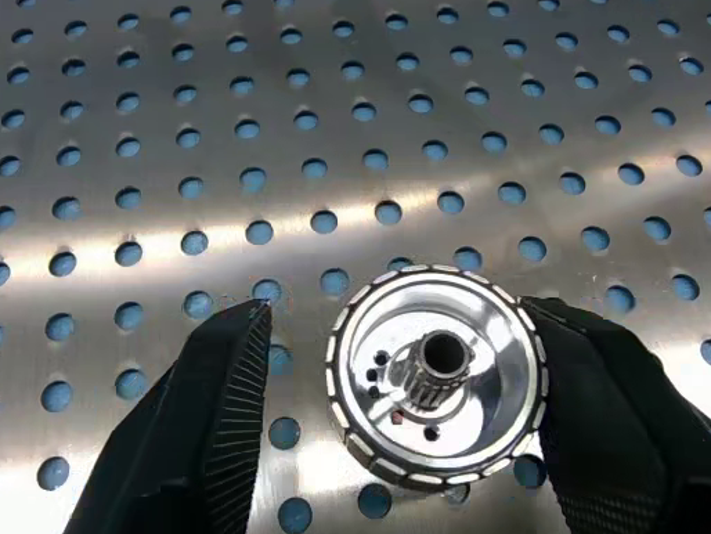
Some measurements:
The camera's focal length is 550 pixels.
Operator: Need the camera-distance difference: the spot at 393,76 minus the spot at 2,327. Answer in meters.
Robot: 0.034
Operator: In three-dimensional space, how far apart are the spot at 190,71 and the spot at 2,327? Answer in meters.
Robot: 0.085
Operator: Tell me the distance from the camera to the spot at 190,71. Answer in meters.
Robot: 0.156
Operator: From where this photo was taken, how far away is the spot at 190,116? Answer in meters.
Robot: 0.149
